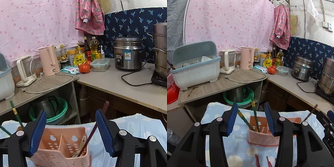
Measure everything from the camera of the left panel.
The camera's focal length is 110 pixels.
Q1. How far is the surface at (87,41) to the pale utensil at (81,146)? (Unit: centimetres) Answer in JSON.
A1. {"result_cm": 101.7}

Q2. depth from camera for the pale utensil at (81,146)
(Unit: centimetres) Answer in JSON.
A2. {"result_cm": 24.0}

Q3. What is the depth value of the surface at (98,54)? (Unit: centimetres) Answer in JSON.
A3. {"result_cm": 101.9}

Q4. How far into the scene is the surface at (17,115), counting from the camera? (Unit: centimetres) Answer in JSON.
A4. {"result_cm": 23.7}

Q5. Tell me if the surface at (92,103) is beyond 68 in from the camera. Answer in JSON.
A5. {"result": false}

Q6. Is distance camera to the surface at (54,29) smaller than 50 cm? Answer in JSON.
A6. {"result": false}

